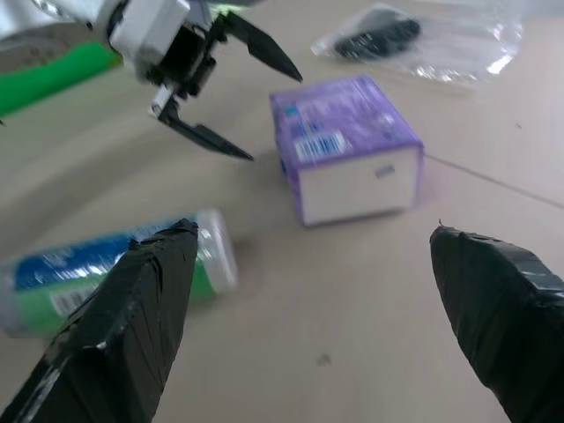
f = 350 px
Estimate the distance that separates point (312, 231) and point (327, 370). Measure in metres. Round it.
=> 0.11m
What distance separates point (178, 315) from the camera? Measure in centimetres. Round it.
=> 8cm
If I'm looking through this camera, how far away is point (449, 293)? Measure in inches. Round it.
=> 4in
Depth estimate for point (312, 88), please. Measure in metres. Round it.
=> 0.31m
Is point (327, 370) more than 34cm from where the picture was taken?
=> no
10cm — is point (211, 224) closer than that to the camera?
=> no
